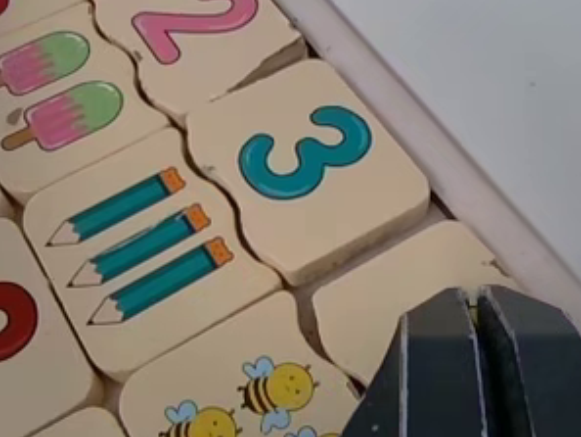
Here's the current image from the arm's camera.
The photo places pixel [57, 390] at a depth of 10.5 centimeters.
When pixel [540, 91] and pixel [278, 381] are compared by camera distance, the farther is pixel [540, 91].
Pixel [139, 61] is at a depth of 13.7 centimeters.
Of pixel [458, 161] and pixel [466, 353], the shallower in depth is pixel [466, 353].
The z-distance from the camera to pixel [182, 145] is 12.6 centimeters.
Measured point to point, pixel [139, 61] and pixel [278, 381] are 6.4 centimeters apart.
A straight line from pixel [57, 390] to pixel [540, 91] would be 9.0 centimeters long.
Measured in 3D, the distance from pixel [182, 145] to pixel [466, 353] is 6.4 centimeters.
